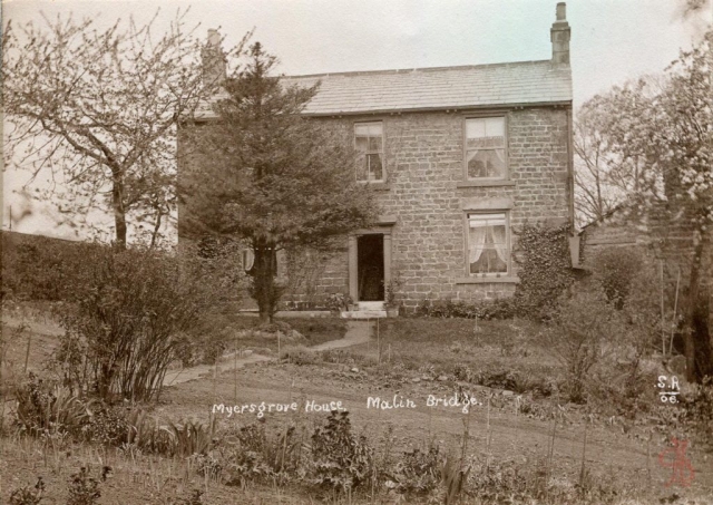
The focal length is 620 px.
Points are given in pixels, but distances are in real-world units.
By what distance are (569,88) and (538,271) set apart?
7.36ft

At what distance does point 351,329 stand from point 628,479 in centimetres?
353

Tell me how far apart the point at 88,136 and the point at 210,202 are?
61.4 inches

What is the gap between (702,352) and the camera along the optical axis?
638cm

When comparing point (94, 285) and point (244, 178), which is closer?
point (94, 285)

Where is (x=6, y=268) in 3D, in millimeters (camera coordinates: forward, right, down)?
(6312, -3586, 160)

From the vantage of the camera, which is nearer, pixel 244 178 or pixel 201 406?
pixel 201 406

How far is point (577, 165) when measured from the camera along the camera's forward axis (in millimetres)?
7738

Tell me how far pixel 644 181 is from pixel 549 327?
76.2 inches

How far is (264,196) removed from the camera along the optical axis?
7.40 metres

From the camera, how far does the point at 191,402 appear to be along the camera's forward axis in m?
6.28

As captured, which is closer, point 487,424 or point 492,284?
point 487,424

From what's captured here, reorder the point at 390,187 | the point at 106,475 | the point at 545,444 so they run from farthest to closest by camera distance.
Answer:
the point at 390,187
the point at 545,444
the point at 106,475

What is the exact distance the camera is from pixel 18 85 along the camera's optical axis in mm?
6820

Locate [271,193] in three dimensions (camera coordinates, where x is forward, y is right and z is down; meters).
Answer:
(7.40, -1.02, -0.71)

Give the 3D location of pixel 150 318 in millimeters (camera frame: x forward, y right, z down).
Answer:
(5957, -1985, 635)

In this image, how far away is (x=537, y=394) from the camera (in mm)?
6758

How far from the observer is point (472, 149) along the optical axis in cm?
819

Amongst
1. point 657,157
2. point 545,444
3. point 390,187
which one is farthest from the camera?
point 390,187

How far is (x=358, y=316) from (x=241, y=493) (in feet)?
11.1

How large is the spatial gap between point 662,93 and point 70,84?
6.71m

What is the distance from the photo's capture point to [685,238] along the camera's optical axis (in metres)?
6.54

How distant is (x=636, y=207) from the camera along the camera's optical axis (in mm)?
6828
